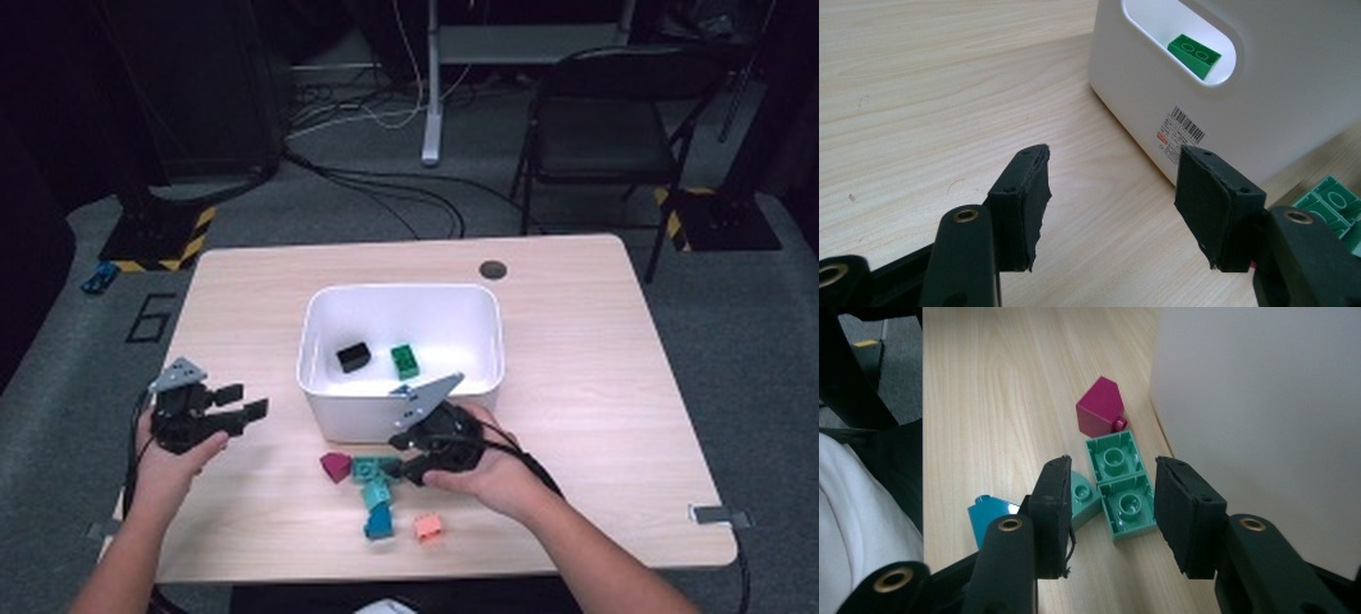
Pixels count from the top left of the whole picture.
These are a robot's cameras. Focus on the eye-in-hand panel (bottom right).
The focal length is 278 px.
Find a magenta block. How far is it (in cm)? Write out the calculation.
Pixel: (1100, 407)
Opposite edges: (1093, 385), (1105, 434)
Apparent size = √((1105 - 1093)² + (434 - 385)²) = 50 px
Physical size ≈ 3.5 cm
Depth = focal length · physical size / apparent size = 278 · 3.5 / 50 = 19.5 cm
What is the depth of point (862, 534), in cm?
21.2
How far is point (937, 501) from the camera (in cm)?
19.3
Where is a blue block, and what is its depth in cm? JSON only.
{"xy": [984, 513], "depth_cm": 15.4}
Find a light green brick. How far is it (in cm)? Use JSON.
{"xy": [1120, 484], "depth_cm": 16.7}
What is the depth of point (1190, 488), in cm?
8.0
